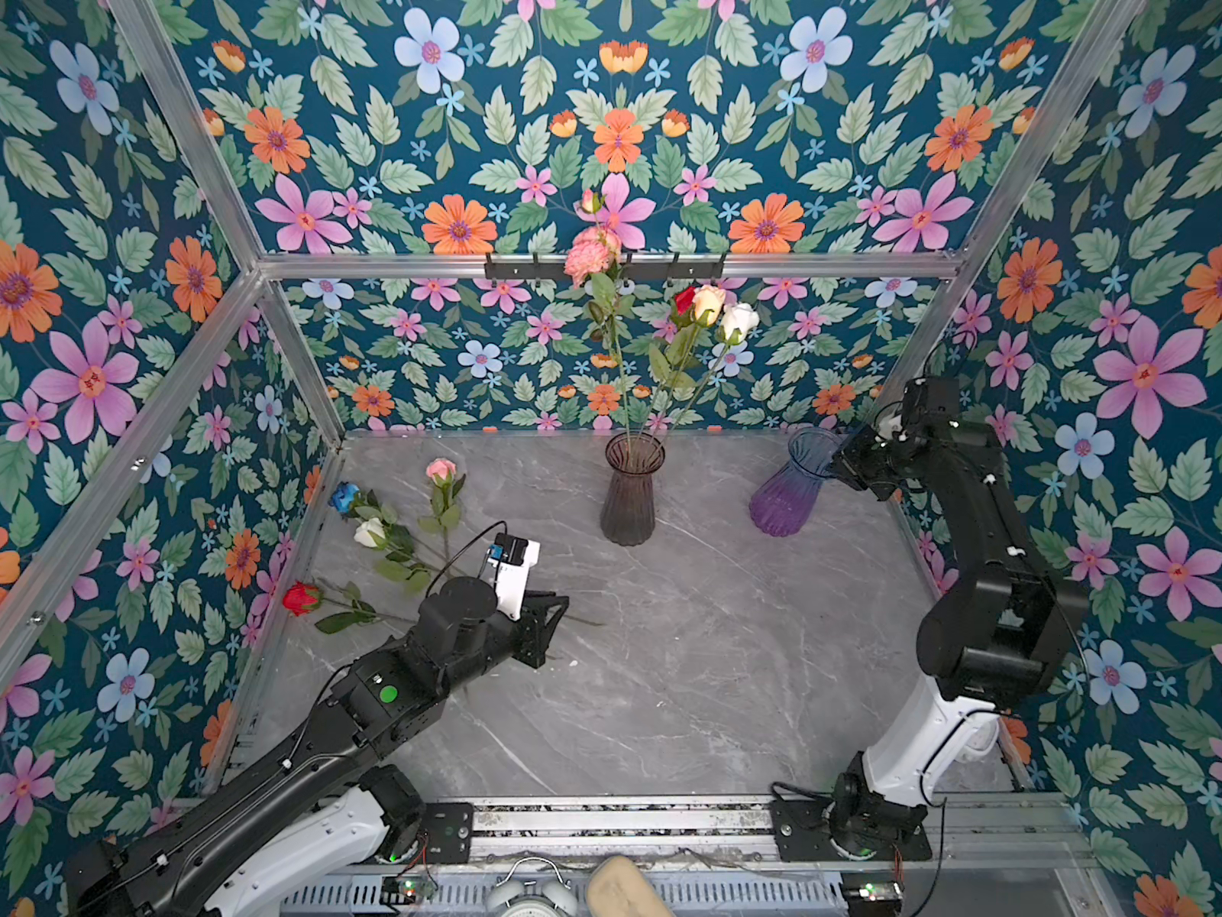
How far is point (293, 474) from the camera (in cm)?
111.3
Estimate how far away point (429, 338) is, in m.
1.08
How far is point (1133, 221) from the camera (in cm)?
67.8
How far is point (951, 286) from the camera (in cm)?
95.6
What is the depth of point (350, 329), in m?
1.05
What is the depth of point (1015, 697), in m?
0.52
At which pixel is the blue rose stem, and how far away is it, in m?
(346, 498), 1.048 m
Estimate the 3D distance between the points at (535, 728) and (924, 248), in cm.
100.8
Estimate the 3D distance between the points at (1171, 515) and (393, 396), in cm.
122.0
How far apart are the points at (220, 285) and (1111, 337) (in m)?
1.26
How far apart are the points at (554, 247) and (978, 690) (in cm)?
83.1
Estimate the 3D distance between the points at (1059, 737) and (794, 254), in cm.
82.6
